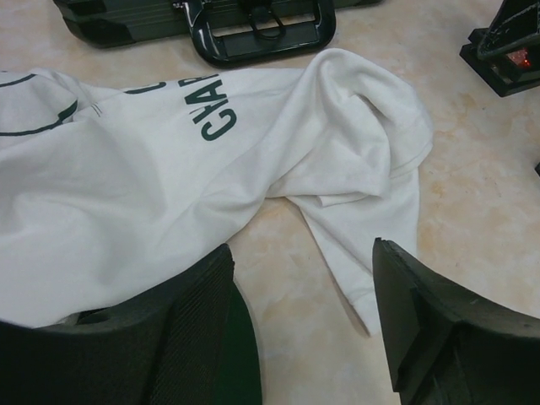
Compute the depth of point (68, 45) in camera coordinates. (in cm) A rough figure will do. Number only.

36

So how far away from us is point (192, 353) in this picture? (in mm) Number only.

97

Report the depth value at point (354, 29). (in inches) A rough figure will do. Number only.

15

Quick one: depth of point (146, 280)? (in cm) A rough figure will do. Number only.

19

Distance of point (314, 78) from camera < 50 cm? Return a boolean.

True

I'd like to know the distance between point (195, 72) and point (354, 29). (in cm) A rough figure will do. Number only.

17

